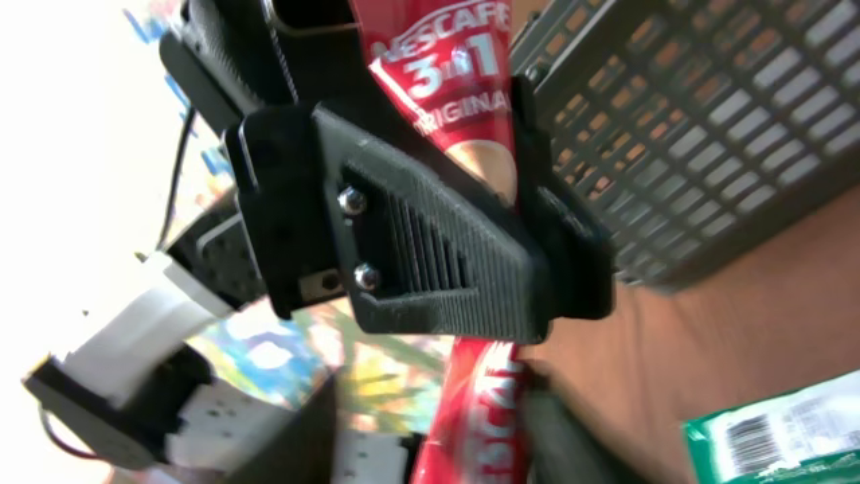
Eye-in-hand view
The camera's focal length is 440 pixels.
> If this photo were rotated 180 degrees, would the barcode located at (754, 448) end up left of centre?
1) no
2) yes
2) yes
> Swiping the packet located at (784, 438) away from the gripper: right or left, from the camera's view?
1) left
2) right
2) right
